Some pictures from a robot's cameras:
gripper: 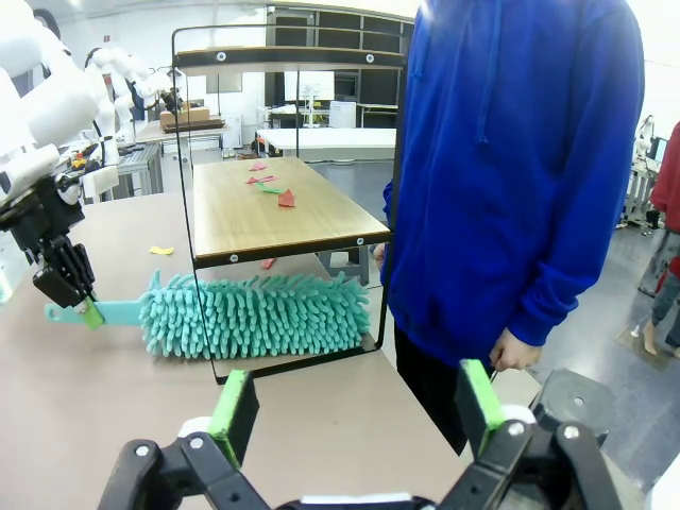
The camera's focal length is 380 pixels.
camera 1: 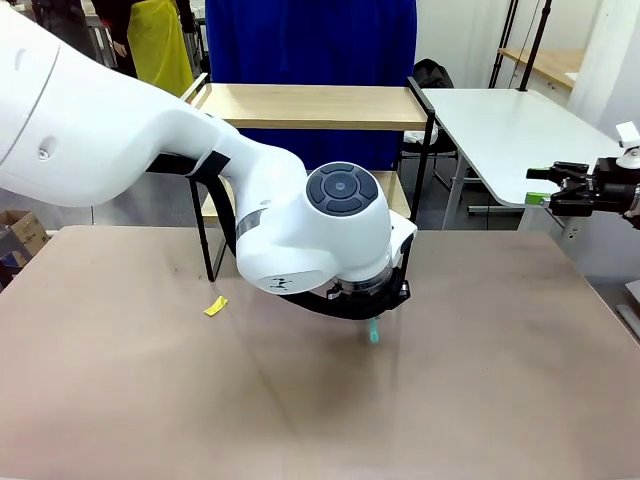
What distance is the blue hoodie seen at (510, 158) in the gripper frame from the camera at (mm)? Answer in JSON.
{"result_mm": 378}
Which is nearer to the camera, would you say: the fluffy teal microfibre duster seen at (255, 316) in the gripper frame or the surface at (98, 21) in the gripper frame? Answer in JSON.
{"result": "fluffy teal microfibre duster seen at (255, 316) in the gripper frame"}
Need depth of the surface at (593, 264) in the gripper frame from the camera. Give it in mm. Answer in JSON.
{"result_mm": 362}
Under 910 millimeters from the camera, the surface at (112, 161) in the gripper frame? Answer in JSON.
{"result": false}
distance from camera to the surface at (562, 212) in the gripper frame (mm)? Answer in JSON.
{"result_mm": 374}
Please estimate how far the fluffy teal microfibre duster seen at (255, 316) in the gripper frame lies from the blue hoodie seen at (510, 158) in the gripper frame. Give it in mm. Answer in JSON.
{"result_mm": 342}
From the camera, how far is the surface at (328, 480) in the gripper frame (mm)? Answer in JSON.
{"result_mm": 310}
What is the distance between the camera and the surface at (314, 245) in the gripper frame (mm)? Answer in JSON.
{"result_mm": 377}
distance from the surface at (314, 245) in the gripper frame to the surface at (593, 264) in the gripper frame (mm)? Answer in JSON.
{"result_mm": 308}
